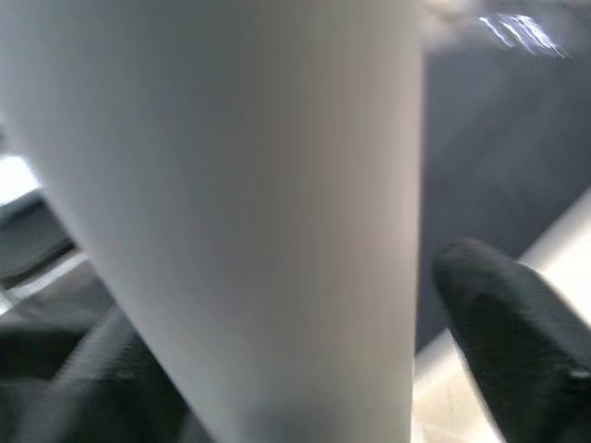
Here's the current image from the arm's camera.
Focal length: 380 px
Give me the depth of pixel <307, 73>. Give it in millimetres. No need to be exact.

41 mm

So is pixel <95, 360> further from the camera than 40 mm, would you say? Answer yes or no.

yes

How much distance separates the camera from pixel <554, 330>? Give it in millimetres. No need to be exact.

60 mm

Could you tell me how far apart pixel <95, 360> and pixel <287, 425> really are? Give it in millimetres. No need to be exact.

34 mm

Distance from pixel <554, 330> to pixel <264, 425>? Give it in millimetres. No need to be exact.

50 mm

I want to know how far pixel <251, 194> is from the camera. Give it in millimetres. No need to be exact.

45 mm

